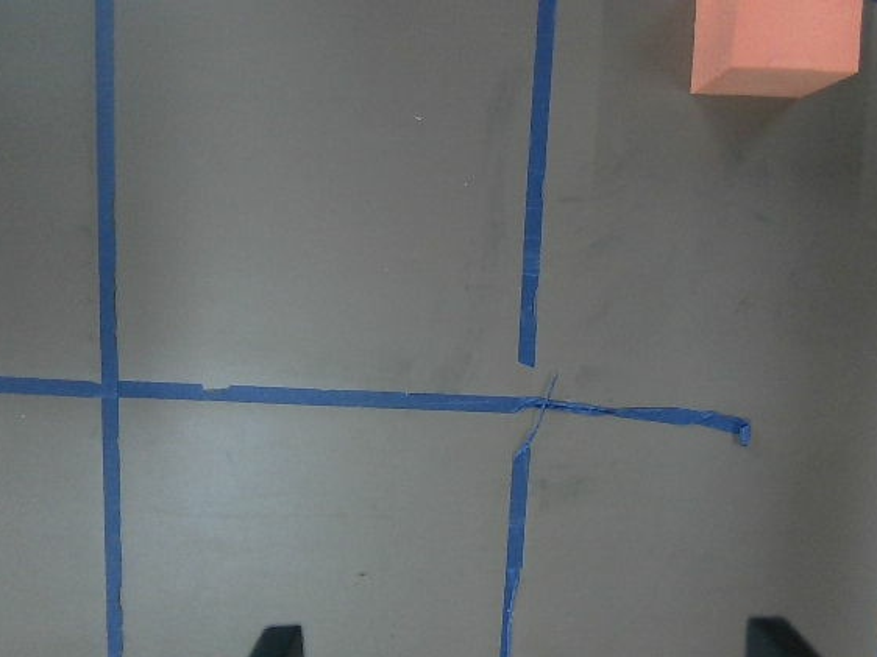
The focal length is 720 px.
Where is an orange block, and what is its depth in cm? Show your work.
Position in the image: (760, 47)
Edges: (695, 49), (859, 49)
Size in the image = 859 − 695 = 164 px
True size ≈ 8.1 cm
Depth = focal length × true size ÷ size in the image = 720 × 8.1 ÷ 164 = 35.6 cm
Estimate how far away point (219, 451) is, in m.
0.44
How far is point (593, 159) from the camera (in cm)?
41.1
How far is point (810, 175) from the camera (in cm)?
41.3
